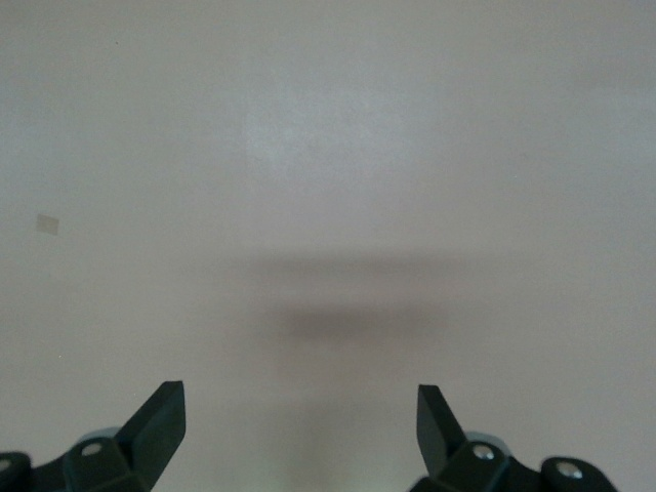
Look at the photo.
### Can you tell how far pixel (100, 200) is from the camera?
53.5 centimetres.

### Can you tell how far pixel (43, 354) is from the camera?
57.0 centimetres.

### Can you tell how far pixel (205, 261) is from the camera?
54.6 centimetres.

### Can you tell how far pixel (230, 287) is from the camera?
55.1 centimetres.

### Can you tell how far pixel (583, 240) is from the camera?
53.7 centimetres.

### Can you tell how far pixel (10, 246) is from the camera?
54.6 centimetres.

